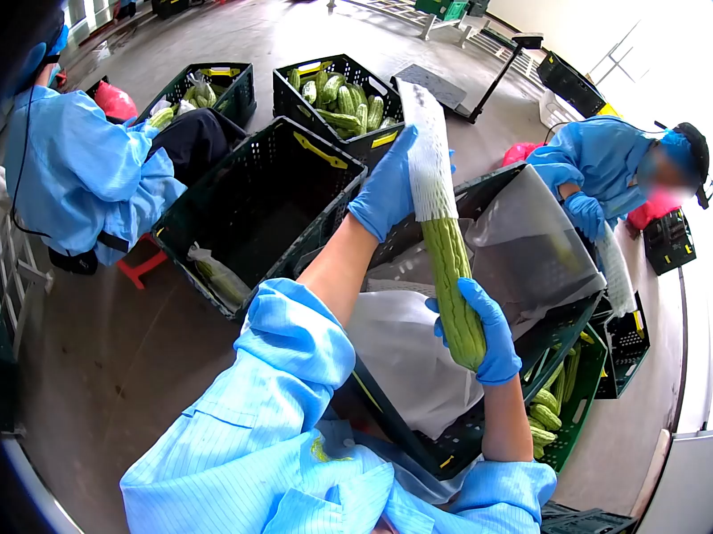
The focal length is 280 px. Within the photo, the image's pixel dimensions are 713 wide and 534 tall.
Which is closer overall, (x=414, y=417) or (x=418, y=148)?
(x=418, y=148)

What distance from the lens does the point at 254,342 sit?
0.27 m

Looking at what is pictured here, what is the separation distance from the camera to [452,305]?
31.9 centimetres

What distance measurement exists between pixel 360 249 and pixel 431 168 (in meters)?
0.15

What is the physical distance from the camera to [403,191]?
36.3cm

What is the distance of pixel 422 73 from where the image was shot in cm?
140.3

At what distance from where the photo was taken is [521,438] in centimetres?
27.7

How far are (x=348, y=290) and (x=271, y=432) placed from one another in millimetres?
185

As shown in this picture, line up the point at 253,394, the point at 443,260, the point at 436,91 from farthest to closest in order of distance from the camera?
the point at 436,91
the point at 443,260
the point at 253,394

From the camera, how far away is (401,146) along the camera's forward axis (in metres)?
0.34

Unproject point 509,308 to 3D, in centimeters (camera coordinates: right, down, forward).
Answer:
(47.6, 12.9, 75.9)

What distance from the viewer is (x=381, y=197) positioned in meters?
0.35

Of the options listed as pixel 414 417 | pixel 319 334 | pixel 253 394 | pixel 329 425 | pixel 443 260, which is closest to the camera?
pixel 253 394

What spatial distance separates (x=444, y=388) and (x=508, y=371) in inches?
9.99

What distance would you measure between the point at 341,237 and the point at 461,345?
19.8 cm

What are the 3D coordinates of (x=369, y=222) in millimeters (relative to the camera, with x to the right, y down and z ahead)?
(17, -57, 349)

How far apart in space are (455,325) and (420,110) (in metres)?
0.30

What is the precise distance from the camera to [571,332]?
0.44 meters

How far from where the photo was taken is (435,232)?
0.34m

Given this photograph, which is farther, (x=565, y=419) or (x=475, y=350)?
(x=565, y=419)

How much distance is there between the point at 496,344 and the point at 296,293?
0.25 metres

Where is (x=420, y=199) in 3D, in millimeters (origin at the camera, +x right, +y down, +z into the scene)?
(84, -91, 351)

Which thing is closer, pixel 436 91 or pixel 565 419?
pixel 565 419
